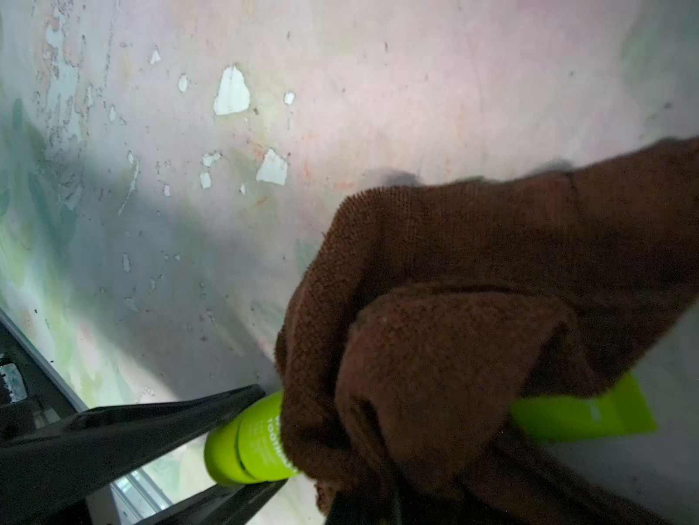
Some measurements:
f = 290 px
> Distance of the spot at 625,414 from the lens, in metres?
Its depth is about 0.073 metres.
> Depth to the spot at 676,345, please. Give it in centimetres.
The spot at 676,345 sits about 6.8 centimetres away.
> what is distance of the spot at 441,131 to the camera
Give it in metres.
The depth is 0.090 metres.
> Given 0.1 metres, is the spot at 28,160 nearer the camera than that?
no
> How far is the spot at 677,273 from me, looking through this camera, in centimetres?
6.3 centimetres, roughly.
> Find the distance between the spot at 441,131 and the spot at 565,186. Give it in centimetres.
Around 3.8 centimetres.
